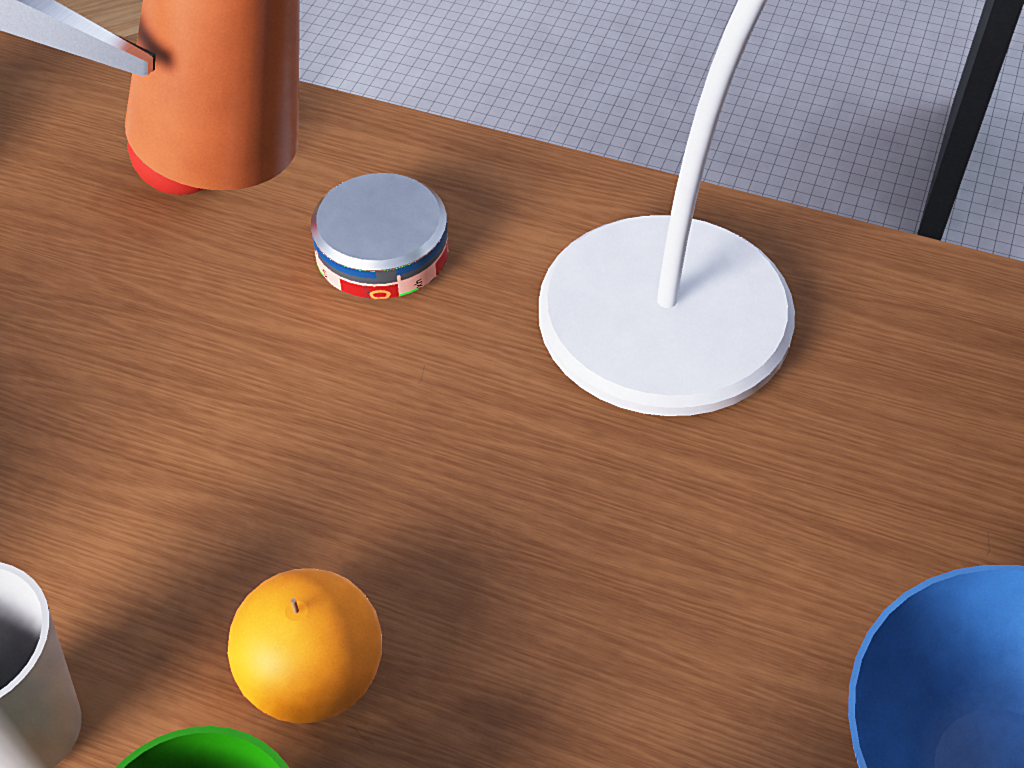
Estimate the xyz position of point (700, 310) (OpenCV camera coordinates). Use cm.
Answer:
(11.4, -4.4, 80.4)

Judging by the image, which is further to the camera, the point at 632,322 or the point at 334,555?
the point at 632,322

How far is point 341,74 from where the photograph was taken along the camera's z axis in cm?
214.9

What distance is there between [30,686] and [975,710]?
44.7cm

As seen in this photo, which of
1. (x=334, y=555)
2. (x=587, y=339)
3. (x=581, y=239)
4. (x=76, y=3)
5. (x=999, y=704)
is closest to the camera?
(x=999, y=704)

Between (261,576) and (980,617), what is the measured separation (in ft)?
1.215

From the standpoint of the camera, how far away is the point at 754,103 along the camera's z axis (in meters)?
2.097

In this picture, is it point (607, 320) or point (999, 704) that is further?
point (607, 320)

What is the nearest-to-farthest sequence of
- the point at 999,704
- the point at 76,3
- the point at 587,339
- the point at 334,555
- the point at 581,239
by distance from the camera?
the point at 999,704
the point at 334,555
the point at 587,339
the point at 581,239
the point at 76,3

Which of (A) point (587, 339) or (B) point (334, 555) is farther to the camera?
(A) point (587, 339)

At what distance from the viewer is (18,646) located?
0.651 meters

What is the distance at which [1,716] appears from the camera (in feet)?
1.900

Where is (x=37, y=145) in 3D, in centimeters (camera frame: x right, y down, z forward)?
(-32.9, -16.6, 92.6)

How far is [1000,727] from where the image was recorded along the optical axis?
0.654 m

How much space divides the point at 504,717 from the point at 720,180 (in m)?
1.443

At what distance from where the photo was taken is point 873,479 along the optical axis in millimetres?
749

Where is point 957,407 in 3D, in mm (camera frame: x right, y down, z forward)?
(260, 14, 780)

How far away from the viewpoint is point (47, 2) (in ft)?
1.644

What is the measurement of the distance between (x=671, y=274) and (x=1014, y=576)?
0.838 ft

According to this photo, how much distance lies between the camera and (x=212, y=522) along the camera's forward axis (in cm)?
73.5

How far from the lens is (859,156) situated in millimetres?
2021

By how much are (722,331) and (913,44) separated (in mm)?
1579

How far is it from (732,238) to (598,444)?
0.172 metres
